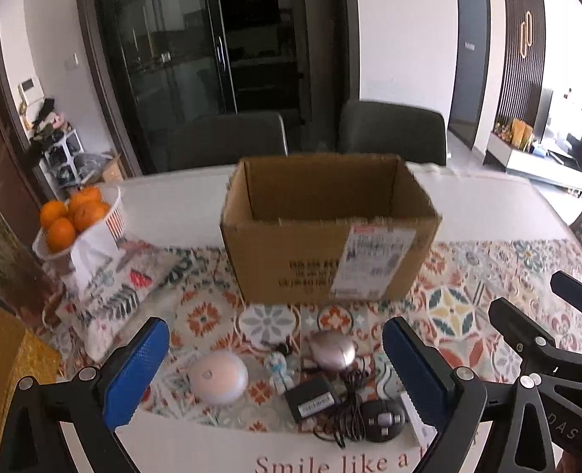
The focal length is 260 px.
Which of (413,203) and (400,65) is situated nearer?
(413,203)

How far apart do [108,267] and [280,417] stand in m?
0.326

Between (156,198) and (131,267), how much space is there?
296mm

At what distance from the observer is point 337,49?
1.236 meters

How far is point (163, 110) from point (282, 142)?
3.991 ft

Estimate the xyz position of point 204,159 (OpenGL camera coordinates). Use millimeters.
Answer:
(-250, 226, -703)

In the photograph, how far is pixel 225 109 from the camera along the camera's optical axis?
141.6 cm

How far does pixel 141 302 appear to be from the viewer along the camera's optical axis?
36.4 centimetres

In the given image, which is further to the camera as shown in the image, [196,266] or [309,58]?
[309,58]

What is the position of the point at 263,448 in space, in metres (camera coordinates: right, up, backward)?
(-0.027, -0.238, -0.219)

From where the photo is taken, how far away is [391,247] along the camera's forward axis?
26.9 centimetres

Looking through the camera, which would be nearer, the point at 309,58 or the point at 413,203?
the point at 413,203

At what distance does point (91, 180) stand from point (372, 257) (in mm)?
1839

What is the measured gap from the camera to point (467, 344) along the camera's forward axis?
28.7 centimetres

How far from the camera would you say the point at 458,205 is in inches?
20.09

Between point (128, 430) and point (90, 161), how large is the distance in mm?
1778

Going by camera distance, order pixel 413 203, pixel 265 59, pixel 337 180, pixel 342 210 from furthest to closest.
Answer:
pixel 265 59, pixel 342 210, pixel 337 180, pixel 413 203

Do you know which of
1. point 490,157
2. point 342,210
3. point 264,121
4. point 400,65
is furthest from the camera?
point 490,157

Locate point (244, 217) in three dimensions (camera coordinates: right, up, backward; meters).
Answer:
(-0.066, 0.028, -0.371)

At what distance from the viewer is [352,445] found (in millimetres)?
216

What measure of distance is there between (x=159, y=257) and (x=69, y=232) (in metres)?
0.217

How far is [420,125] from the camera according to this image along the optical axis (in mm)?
736

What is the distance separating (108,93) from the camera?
1.174 meters
